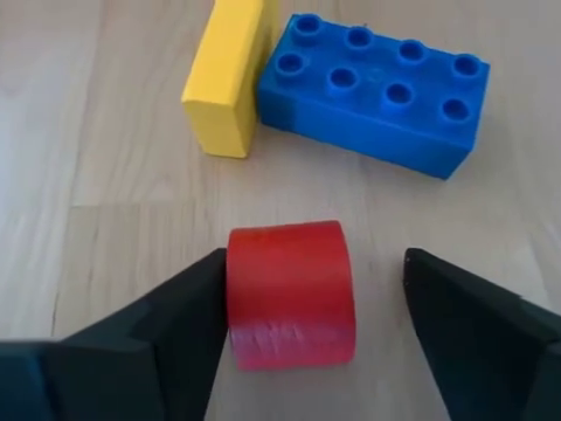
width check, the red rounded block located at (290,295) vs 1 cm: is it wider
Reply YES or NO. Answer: YES
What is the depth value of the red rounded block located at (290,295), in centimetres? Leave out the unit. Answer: 9
